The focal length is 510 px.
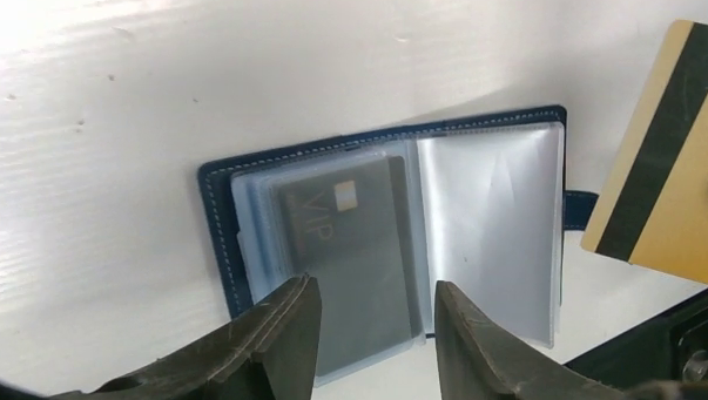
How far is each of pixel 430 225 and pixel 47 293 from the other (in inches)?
5.68

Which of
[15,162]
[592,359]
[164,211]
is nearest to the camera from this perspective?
[15,162]

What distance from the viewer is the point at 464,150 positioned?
0.206 meters

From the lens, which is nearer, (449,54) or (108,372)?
(108,372)

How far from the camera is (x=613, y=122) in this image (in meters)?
0.261

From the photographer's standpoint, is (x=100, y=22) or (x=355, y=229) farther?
(x=355, y=229)

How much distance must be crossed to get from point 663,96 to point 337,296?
13.9cm

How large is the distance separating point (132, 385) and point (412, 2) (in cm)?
17.6

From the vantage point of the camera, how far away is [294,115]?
19.6 cm

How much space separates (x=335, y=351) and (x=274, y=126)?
98 millimetres

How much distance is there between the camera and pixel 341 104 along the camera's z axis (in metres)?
0.202

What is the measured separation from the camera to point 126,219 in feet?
0.598

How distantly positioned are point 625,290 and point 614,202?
152 millimetres

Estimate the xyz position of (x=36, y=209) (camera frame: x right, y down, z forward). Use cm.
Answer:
(-10.2, 0.3, 17.1)

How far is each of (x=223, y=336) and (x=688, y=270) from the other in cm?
16.7

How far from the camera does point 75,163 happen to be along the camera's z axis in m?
0.172

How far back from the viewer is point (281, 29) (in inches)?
7.38

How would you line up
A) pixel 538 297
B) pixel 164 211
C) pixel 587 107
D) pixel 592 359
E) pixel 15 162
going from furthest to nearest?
1. pixel 592 359
2. pixel 587 107
3. pixel 538 297
4. pixel 164 211
5. pixel 15 162

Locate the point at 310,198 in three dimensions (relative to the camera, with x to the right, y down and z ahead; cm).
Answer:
(-1.6, 0.0, 19.3)

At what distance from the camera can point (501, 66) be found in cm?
22.7

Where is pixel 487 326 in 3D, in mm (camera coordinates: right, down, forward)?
(27, 26, 101)

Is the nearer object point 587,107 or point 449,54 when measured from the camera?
point 449,54

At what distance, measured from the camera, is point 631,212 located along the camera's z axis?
177 millimetres
